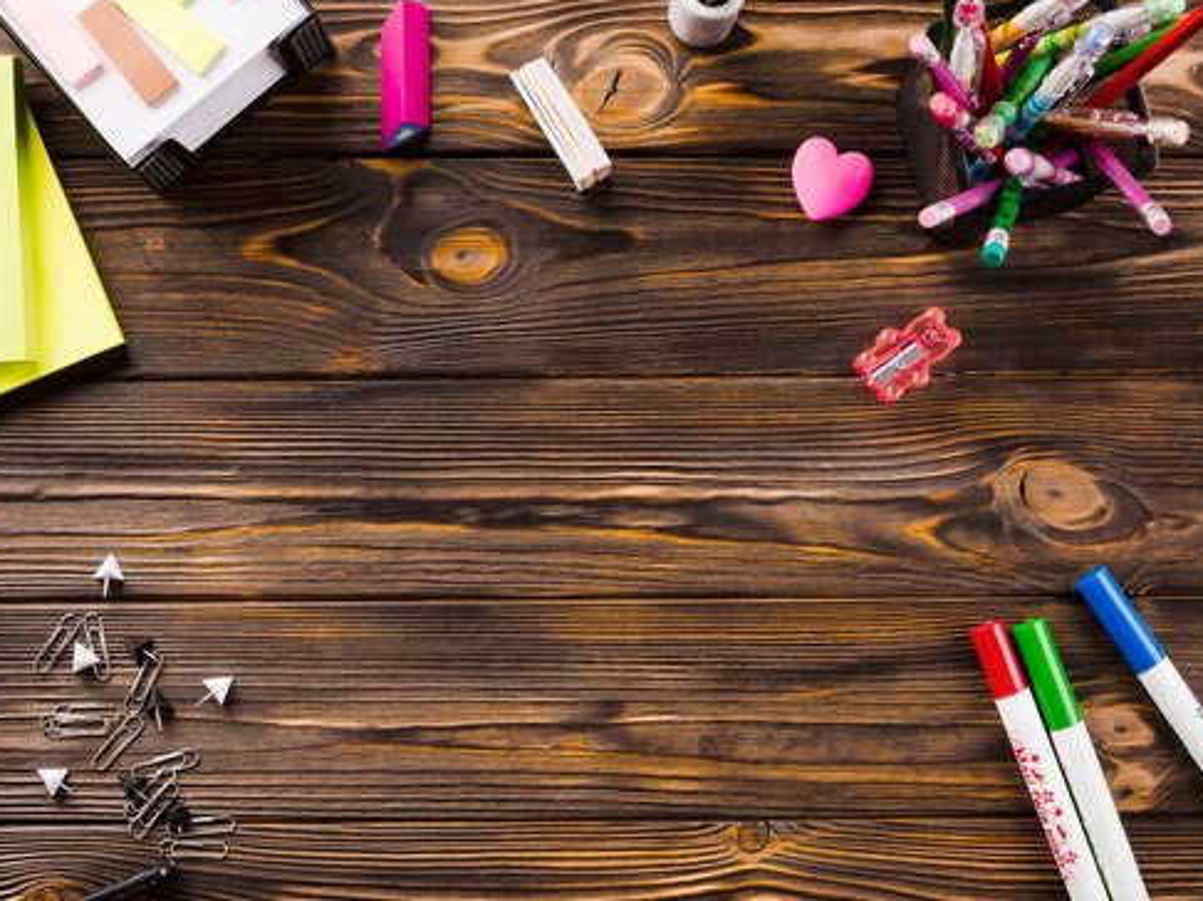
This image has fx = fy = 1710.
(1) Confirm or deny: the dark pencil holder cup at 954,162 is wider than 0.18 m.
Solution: no
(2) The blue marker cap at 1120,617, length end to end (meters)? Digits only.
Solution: 0.040
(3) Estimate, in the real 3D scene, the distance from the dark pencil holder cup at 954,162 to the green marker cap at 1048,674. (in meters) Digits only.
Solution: 0.179
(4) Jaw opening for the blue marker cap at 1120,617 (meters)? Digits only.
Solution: 0.013
